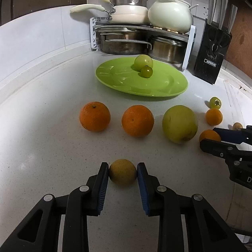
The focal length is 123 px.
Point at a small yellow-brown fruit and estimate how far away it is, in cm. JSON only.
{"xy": [122, 172], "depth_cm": 11.0}
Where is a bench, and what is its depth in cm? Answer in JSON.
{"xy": [25, 159], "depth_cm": 13.6}
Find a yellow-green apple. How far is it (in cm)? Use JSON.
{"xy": [180, 124], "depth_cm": 13.0}
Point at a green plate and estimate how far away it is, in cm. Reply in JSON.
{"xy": [164, 87], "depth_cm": 24.1}
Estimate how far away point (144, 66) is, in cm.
25.6
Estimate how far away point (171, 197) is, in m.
0.07
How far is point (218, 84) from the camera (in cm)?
31.8
